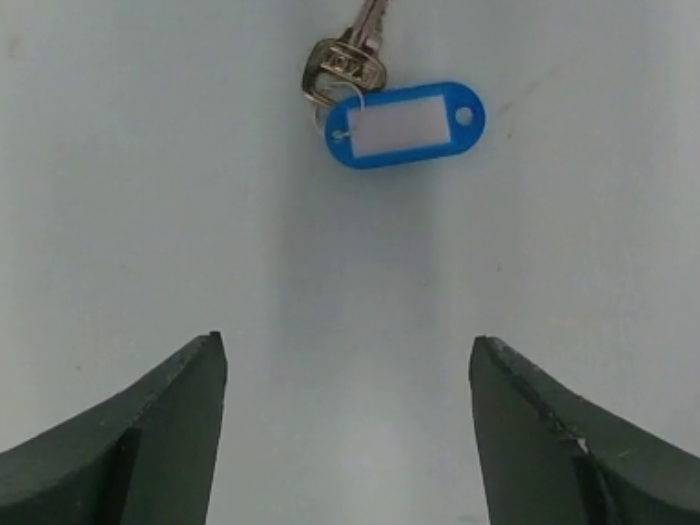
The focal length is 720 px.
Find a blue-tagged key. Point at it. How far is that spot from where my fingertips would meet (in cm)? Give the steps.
Where the fingertips would meet: at (346, 349), depth: about 14.9 cm
Blue-tagged key: at (423, 123), depth: about 22.0 cm
Ahead = object depth - fingertip depth = 22.0 - 14.9 = 7.1 cm
Right of the fingertips: about 2.3 cm
Down from the fingertips: about -6.2 cm
Straight-line distance = sqrt(ahead^2 + right^2 + down^2) = sqrt(7.1^2 + 2.3^2 + (-6.2)^2) = 9.7 cm
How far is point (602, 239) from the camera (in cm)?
22.6
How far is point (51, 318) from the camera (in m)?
0.238
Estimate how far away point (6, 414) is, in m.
0.244
